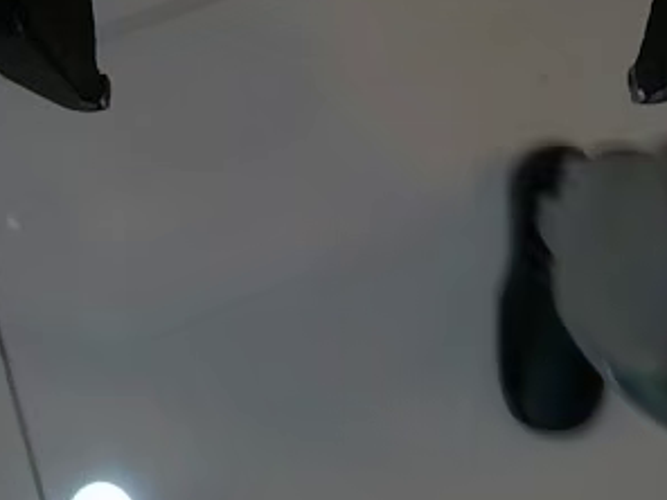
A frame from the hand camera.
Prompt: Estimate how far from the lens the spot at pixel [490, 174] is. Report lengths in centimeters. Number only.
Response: 64.0

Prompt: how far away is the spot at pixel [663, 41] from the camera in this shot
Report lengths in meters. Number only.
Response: 0.105

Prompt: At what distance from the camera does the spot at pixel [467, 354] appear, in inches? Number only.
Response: 25.2

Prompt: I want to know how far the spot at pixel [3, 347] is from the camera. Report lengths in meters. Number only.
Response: 0.619

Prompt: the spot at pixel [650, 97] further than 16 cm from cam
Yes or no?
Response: no

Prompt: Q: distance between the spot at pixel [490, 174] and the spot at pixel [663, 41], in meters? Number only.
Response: 0.541

